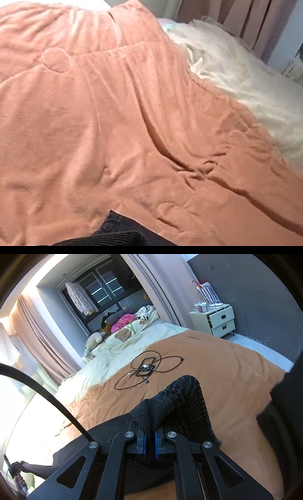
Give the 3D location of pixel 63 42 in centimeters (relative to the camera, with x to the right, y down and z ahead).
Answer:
(-15.0, -14.5, 48.1)

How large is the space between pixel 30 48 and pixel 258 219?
0.472 metres

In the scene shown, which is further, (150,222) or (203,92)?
(203,92)

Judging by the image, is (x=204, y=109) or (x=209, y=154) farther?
(x=204, y=109)

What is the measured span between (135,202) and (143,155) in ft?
0.295

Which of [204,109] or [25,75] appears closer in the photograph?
[25,75]

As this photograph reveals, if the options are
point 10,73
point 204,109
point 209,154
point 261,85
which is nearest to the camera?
point 10,73

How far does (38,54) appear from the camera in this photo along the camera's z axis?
43.3 cm

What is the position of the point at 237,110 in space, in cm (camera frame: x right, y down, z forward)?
(21.2, -3.7, 70.0)

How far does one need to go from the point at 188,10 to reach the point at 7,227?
4.273 ft

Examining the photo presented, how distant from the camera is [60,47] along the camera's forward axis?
46.8 centimetres

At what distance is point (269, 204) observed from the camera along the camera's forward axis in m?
0.492

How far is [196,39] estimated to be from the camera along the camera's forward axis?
91.7 centimetres

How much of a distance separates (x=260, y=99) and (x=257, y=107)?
0.060 m

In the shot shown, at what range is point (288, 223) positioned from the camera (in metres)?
0.469

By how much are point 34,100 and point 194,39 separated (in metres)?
0.631

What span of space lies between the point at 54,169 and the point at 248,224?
0.321 m

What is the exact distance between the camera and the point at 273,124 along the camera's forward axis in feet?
2.316

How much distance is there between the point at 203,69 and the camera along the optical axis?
813mm

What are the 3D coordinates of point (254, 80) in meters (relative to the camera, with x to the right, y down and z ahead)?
(0.329, -0.148, 0.895)

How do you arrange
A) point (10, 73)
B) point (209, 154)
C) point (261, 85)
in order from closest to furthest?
point (10, 73) < point (209, 154) < point (261, 85)

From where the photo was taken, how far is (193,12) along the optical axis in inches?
52.93

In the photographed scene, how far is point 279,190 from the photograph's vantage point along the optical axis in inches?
21.30
